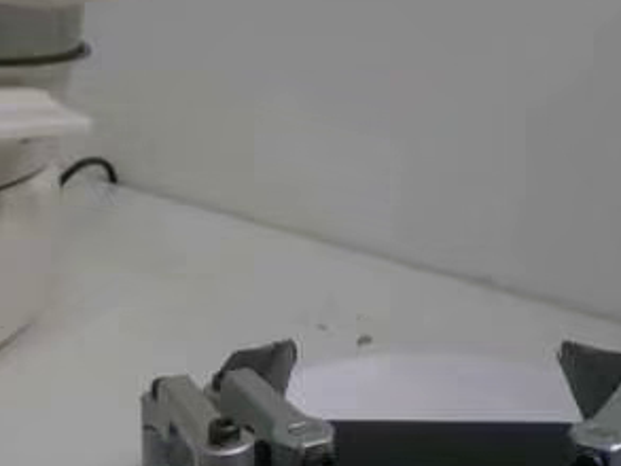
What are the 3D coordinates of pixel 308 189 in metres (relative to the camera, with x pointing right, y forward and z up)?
(0.000, 0.603, 0.038)

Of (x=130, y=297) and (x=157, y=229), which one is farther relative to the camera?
(x=157, y=229)

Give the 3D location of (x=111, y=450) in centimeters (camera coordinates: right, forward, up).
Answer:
(-8.4, 31.6, -9.3)

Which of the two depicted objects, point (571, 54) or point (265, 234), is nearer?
point (571, 54)

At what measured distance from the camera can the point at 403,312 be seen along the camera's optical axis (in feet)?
1.592

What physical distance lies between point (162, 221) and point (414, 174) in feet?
0.691

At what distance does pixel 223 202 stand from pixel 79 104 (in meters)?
0.169

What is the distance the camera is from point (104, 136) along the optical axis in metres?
0.668

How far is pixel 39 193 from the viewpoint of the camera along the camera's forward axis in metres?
0.369

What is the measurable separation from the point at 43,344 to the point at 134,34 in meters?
0.338

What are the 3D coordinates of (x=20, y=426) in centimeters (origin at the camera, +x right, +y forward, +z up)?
(-12.4, 32.3, -8.3)

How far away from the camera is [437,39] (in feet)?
1.737

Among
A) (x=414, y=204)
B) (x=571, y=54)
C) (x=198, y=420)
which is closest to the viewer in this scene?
(x=198, y=420)

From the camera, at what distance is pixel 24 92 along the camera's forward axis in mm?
311

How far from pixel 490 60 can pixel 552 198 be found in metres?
0.118

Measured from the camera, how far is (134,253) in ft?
1.704

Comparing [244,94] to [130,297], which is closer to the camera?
[130,297]

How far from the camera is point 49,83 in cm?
33.6

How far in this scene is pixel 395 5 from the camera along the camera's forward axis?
0.538 meters

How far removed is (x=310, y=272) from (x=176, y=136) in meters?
0.197

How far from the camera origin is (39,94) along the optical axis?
317mm

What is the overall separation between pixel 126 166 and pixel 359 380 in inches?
14.91

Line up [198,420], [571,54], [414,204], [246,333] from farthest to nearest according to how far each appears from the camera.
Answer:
[414,204], [571,54], [246,333], [198,420]
